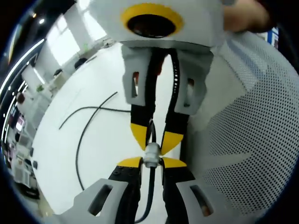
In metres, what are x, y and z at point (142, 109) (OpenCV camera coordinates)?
(-0.009, -0.003, 0.101)

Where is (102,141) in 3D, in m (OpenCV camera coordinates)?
(-0.140, 0.083, 0.252)

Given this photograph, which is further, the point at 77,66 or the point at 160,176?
the point at 77,66

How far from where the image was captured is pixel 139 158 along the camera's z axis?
103mm

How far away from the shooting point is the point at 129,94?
0.319 feet

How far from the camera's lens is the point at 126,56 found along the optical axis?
0.267ft

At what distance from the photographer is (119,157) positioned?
8.49 inches

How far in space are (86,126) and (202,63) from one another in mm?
370

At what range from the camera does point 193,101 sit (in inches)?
3.24

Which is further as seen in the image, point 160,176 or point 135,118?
point 160,176

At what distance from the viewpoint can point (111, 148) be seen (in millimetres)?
235

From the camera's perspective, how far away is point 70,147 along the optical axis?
0.854 feet

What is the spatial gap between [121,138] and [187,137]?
167 millimetres

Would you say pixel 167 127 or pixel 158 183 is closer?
pixel 167 127

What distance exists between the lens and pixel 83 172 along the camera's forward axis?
7.83 inches

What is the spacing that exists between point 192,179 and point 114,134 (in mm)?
243

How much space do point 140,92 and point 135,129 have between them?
0.043 metres

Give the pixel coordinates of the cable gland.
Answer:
(150,155)
